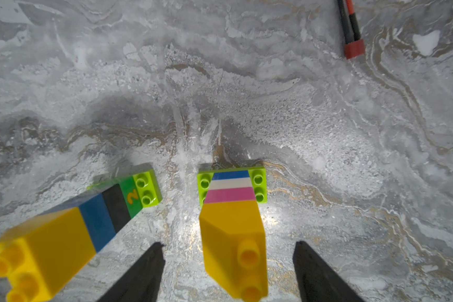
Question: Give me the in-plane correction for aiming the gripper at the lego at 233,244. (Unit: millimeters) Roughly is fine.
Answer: Approximately 1 millimeter to the right and 23 millimeters up.

